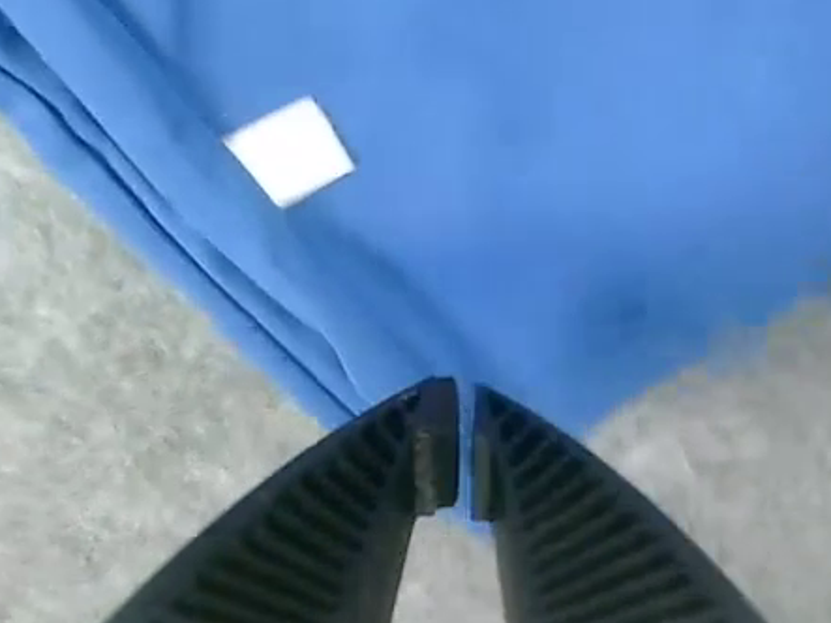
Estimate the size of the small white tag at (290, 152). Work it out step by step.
Real size ≈ 1.8 cm
Edge pixels: (251, 175), (332, 130)
Size in pixels = sqrt((332 - 251)^2 + (175 - 130)^2) = 93 px
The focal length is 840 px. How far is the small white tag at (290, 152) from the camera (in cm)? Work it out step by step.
Depth = focal length * real size / size in pixels = 840 * 1.8 / 93 = 16.3 cm
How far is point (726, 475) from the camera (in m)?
0.194
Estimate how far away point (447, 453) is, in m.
0.126
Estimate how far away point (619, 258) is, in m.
0.175
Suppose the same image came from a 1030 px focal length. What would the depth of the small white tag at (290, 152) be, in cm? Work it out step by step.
Depth = focal length * real size / size in pixels = 1030 * 1.8 / 93 = 19.9 cm
